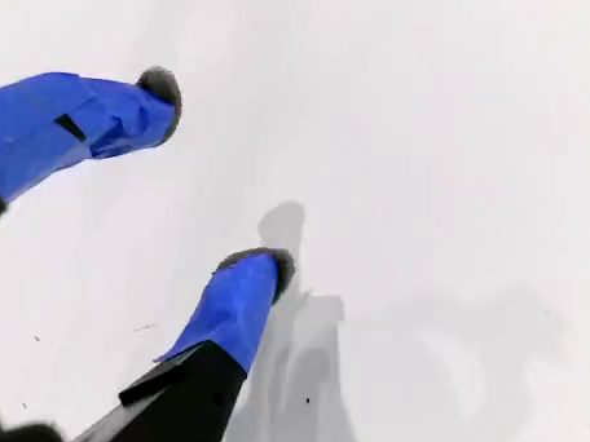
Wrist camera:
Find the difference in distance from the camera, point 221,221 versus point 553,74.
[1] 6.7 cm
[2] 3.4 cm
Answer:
[1] 6.7 cm
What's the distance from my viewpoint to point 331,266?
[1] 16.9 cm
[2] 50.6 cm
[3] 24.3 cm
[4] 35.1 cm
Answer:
[1] 16.9 cm
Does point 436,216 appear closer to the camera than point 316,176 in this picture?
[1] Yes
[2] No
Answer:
[1] Yes
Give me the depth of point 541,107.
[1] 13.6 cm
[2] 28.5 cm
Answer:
[1] 13.6 cm
